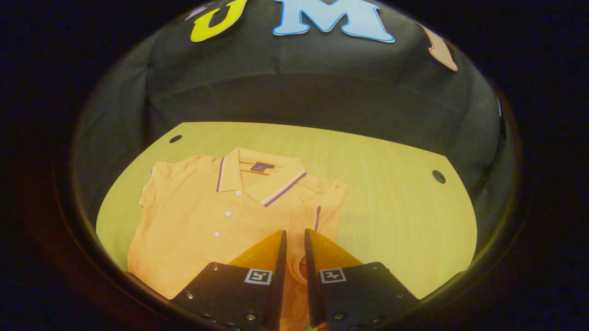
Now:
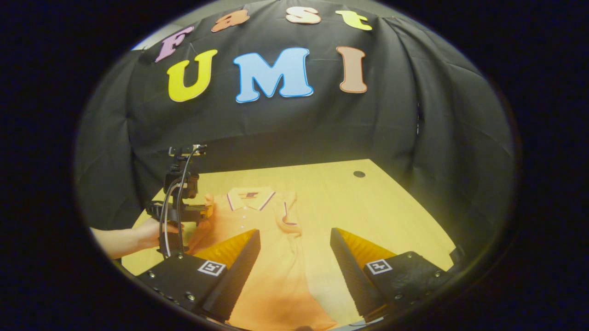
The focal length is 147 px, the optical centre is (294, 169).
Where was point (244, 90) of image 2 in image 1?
[286, 22]
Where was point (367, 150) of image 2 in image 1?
[448, 144]
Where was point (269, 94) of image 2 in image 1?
[325, 29]
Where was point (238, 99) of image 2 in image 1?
[276, 31]
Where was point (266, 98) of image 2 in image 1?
[320, 32]
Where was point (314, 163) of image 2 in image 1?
[378, 139]
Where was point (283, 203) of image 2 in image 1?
[315, 207]
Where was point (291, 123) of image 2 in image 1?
[358, 69]
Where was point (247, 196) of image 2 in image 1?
[253, 168]
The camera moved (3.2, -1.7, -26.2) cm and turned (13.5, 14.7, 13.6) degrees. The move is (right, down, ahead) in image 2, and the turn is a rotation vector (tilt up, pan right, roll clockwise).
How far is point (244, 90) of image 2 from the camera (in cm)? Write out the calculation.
In image 1: (286, 22)
Lens distortion: too large to triangulate
Depth by eye ≈ 54.6 cm
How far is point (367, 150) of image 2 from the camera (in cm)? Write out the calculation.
In image 1: (448, 144)
Lens distortion: too large to triangulate
Depth by eye ≈ 72.3 cm
